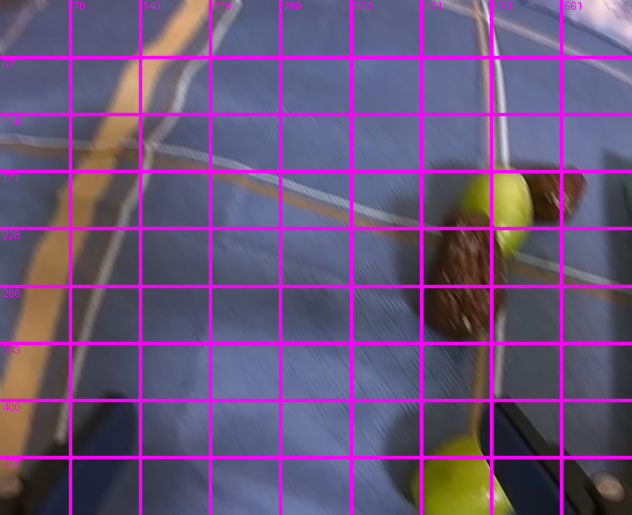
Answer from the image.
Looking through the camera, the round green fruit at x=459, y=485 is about 0.132m away.
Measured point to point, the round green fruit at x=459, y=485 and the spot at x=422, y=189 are 0.149m apart.
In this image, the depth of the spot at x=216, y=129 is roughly 0.224m.
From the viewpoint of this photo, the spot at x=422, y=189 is 0.217m away.
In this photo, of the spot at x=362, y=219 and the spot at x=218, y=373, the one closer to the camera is the spot at x=218, y=373.
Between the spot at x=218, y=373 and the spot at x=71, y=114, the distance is 0.200m.
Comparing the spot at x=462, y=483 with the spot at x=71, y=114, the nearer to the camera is the spot at x=462, y=483.
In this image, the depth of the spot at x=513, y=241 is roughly 0.180m.
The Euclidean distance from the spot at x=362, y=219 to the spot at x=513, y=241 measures 0.076m.
